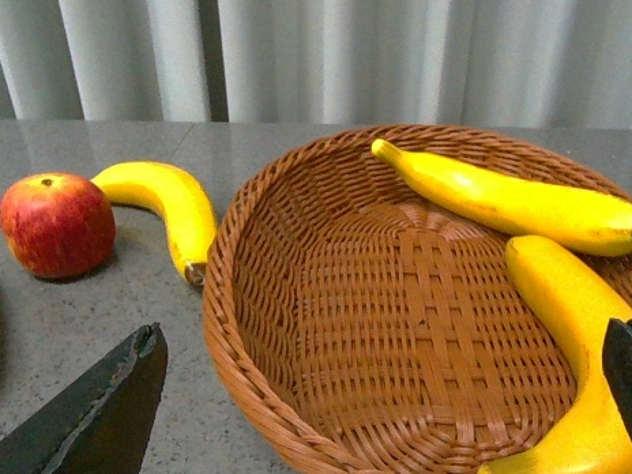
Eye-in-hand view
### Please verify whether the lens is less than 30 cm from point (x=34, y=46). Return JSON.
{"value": false}

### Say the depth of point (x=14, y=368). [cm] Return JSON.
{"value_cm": 31.0}

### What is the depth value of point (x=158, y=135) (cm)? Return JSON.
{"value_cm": 60.4}

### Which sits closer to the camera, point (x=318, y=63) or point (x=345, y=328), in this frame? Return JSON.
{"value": "point (x=345, y=328)"}

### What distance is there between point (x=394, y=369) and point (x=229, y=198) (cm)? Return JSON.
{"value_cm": 24.3}

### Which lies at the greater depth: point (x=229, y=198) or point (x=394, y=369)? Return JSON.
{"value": "point (x=229, y=198)"}

